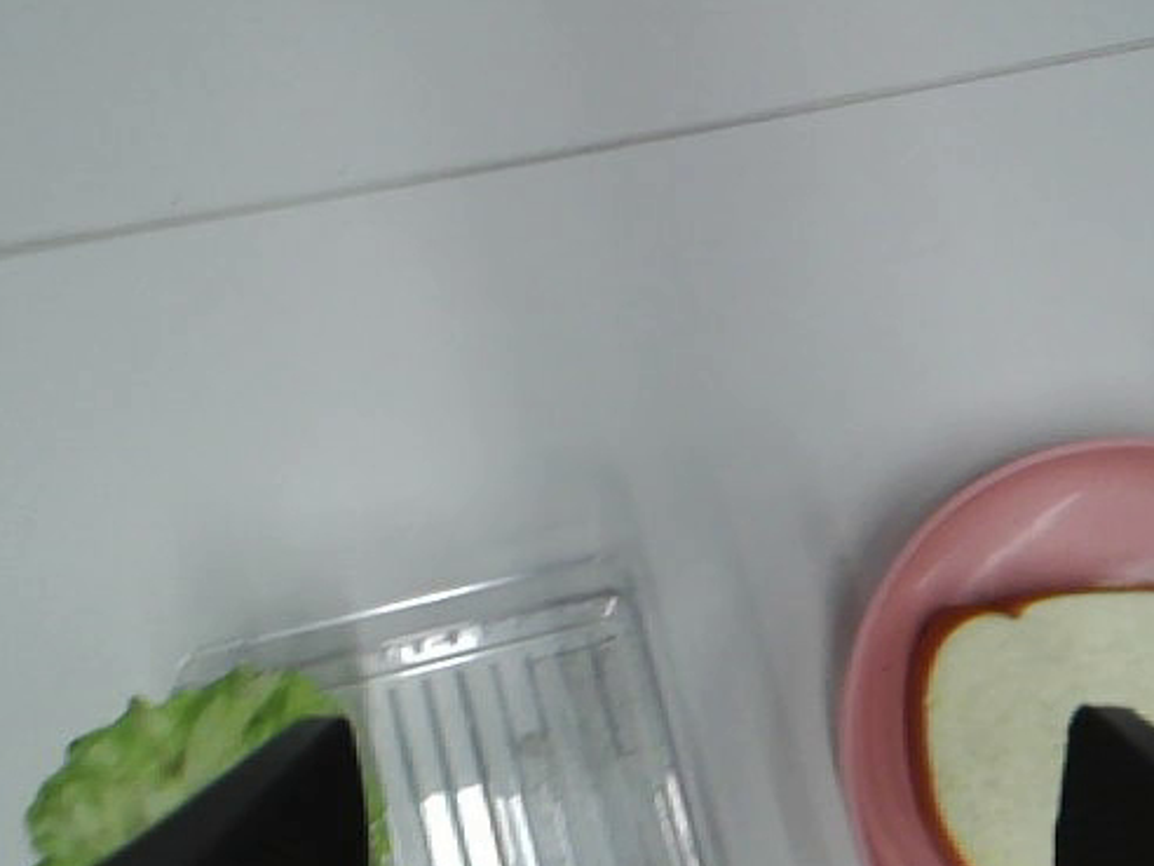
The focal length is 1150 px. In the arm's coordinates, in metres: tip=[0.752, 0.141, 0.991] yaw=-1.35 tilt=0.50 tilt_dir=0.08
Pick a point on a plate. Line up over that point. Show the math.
Plate: pixel (1122, 510)
Spot straight below the gripper: (627, 691)
Offset right in the image ≈ 0.166 m
Offset up in the image ≈ 0.064 m
Image right, in the arm's axes = (cos(yaw), sin(yaw)) = (cos(-1.35), sin(-1.35)) = (0.219, -0.976)
Image up, in the arm's axes = (-sin(yaw), cos(yaw)) = (0.976, 0.219)
Move = offset right * image right + offset up * image up = 0.166 * (0.219, -0.976) + 0.064 * (0.976, 0.219) = (0.099, -0.148) m
New position = tip + move = (0.752, 0.141) + (0.099, -0.148) = (0.851, -0.007) m
Length of the move = sqrt(0.099^2 + (-0.148)^2) = 0.178 m
Already lined up (within 0.02 m)? 0.178 >= 0.02, so no
